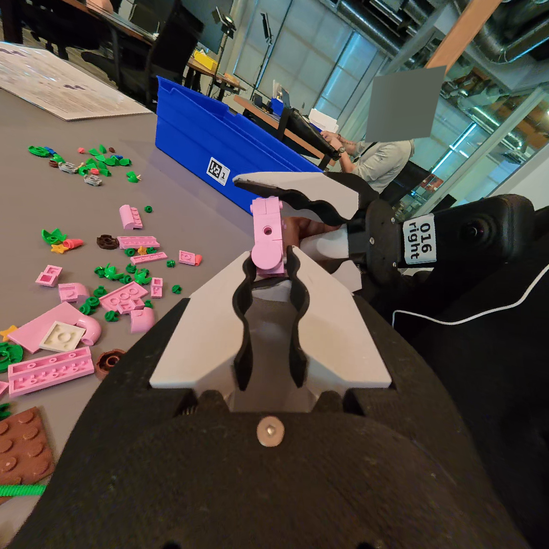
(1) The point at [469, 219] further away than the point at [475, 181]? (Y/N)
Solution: N.
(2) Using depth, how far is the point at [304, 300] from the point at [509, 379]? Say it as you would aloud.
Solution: Nineteen centimetres.
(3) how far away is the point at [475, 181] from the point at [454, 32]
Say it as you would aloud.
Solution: Two hundred forty-seven centimetres.
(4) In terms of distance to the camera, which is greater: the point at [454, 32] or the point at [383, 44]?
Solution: The point at [383, 44].
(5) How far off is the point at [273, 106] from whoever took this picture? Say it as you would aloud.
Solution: Two hundred ten centimetres.
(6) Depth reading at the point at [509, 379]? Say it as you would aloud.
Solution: Seventeen centimetres.
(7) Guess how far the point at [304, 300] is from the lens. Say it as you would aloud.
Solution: Ten centimetres.
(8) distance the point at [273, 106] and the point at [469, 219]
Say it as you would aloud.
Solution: Two hundred forty-five centimetres.
